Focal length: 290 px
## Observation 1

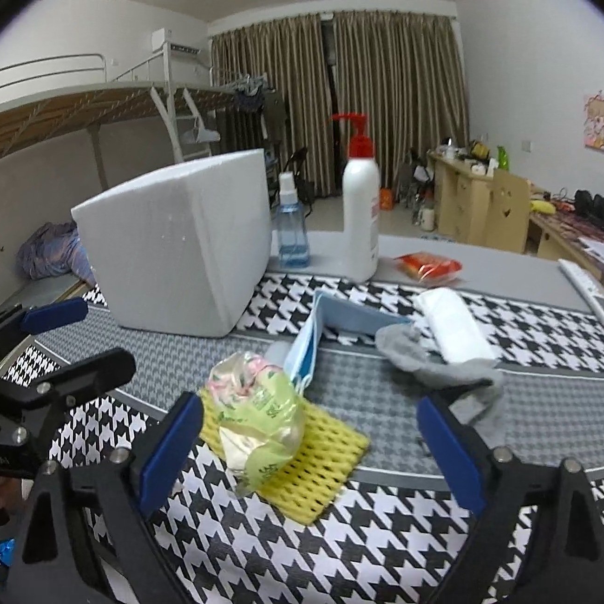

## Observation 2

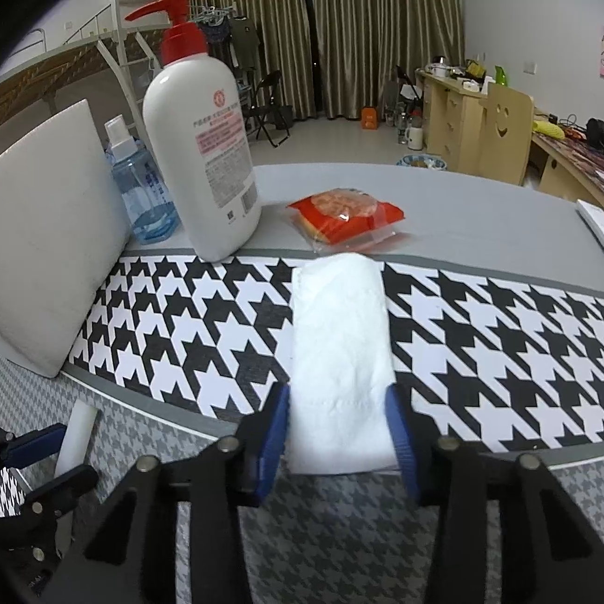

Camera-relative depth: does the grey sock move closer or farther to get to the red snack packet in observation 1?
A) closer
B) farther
B
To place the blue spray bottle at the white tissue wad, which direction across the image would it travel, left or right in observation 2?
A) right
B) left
A
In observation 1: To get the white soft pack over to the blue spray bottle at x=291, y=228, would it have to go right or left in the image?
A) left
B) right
A
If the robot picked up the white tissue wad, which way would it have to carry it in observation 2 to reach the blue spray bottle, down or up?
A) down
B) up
B
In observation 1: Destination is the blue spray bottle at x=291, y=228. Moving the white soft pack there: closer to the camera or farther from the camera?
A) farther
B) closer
A
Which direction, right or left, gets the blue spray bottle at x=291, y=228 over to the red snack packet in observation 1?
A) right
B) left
A
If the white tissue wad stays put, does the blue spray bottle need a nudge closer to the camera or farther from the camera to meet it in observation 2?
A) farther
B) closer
B
